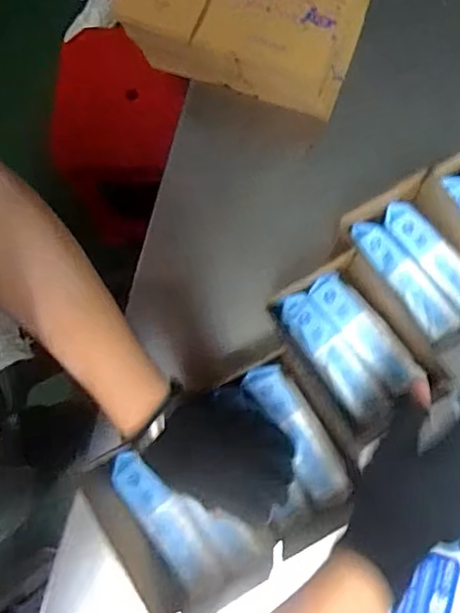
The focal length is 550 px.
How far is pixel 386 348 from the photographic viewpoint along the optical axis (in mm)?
548

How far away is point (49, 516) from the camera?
1128mm

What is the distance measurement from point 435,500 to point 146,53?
0.627m

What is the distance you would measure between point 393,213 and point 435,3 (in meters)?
0.390

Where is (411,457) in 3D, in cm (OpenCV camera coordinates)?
(12.4, 10.1, 37.7)

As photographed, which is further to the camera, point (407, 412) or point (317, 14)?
point (317, 14)

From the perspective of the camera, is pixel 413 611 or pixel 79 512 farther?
pixel 79 512

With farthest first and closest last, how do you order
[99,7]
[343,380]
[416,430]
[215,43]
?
1. [99,7]
2. [215,43]
3. [343,380]
4. [416,430]

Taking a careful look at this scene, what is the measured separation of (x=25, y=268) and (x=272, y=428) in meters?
0.264

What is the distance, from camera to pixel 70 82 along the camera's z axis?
3.548 feet

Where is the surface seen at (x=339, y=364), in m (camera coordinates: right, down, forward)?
(0.112, 0.056, 0.558)

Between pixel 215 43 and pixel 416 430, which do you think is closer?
pixel 416 430

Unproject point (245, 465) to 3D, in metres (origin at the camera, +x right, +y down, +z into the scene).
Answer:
(0.017, 0.141, 0.525)

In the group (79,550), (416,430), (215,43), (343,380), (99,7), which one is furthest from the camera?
(99,7)

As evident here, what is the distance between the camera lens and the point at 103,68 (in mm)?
1043

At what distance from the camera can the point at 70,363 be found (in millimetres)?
457

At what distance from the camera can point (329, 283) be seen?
1.852ft

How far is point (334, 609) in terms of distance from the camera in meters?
0.356

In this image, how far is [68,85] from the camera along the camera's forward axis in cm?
108.5

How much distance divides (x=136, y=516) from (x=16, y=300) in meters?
0.255

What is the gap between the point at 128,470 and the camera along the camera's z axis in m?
0.571

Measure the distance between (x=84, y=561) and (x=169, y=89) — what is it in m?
0.768

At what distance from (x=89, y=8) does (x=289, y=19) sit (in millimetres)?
1257
